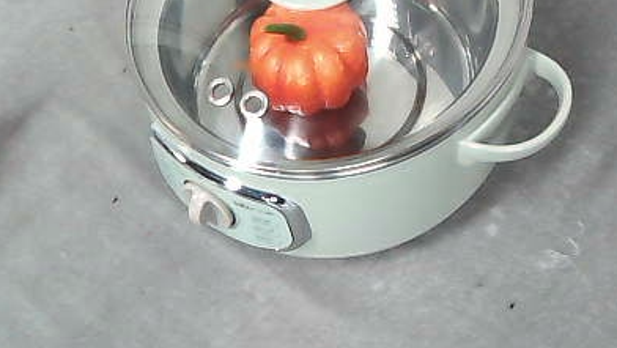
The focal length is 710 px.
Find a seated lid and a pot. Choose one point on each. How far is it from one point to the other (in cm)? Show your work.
Seated lid: at (329, 25), depth ≈ 44.5 cm
Pot: at (369, 207), depth ≈ 41.4 cm
Difference in the image plane ≈ 11.7 cm
Depth difference = 44.5 − 41.4 = 3.1 cm
Straight-line distance = √(difference in the image plane² + depth difference²) = √(11.7² + 3.1²) = 12.1 cm
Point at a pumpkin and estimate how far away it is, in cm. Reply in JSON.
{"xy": [306, 59], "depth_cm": 44.8}
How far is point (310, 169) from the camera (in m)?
0.39
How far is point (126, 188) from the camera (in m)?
0.56
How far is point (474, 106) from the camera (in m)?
0.38
